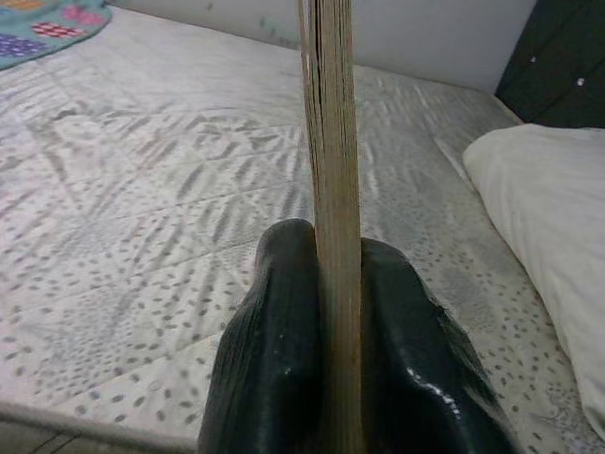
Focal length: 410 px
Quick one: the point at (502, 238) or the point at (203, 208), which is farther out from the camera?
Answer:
point at (502, 238)
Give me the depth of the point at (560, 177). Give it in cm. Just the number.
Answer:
54.9
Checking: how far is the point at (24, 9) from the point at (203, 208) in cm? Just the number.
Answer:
96.3
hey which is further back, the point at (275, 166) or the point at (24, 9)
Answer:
point at (24, 9)
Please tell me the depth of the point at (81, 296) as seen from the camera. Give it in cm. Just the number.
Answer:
37.1
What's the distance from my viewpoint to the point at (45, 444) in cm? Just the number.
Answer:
28.4
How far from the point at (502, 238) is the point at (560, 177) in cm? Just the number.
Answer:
12.2
